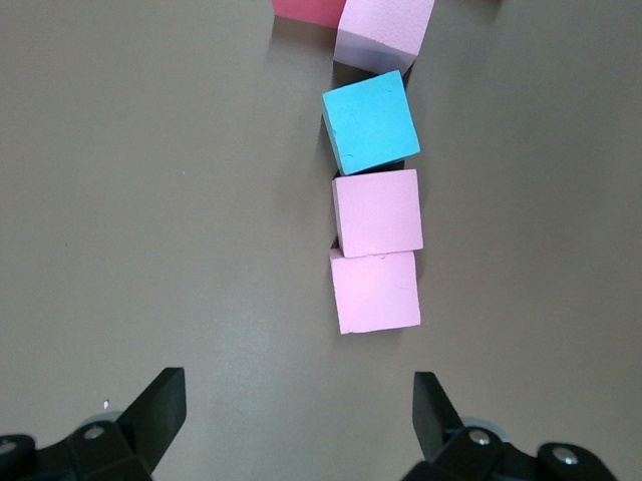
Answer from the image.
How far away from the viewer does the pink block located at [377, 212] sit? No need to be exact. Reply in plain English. Along the camera's viewing axis, the pink block located at [377, 212] is 29 centimeters out.
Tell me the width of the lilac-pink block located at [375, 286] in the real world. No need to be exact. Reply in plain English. The physical width of the lilac-pink block located at [375, 286] comes out to 6 centimeters.
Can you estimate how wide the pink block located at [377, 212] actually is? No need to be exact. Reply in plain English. The width across the pink block located at [377, 212] works out to 6 centimeters.
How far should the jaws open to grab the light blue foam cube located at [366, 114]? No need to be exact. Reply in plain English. The light blue foam cube located at [366, 114] measures 6 centimeters across.
